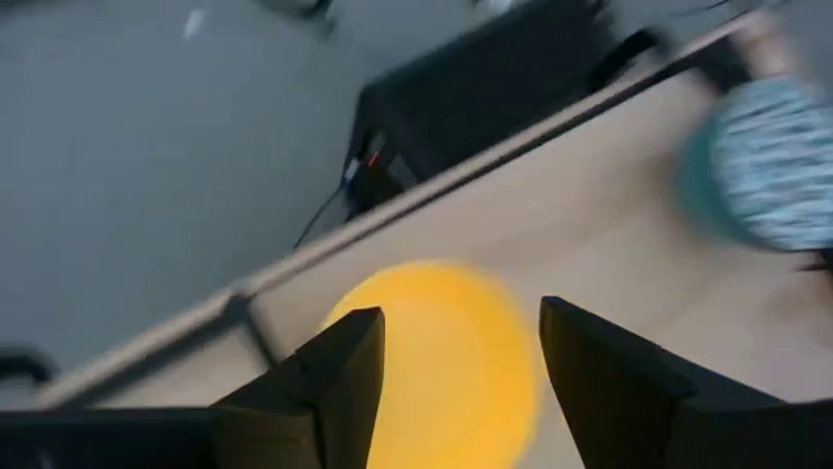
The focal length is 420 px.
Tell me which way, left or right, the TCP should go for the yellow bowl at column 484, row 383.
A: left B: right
B
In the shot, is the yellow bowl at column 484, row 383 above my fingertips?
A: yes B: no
B
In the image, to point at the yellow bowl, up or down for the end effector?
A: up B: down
B
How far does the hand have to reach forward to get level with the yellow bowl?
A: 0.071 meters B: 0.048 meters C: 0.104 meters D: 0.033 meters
C
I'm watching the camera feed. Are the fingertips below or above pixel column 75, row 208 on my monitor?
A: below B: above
A
